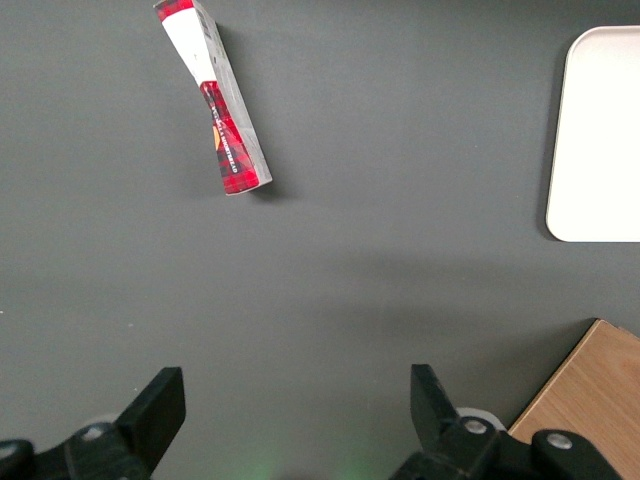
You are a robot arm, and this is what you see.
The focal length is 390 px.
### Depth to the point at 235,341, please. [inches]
~23.4 in

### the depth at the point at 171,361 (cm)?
~60.8 cm

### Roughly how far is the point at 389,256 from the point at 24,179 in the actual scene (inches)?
~20.9 in

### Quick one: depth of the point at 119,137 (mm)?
~531 mm

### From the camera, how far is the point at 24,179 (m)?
~0.549 m

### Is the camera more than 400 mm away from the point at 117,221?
yes

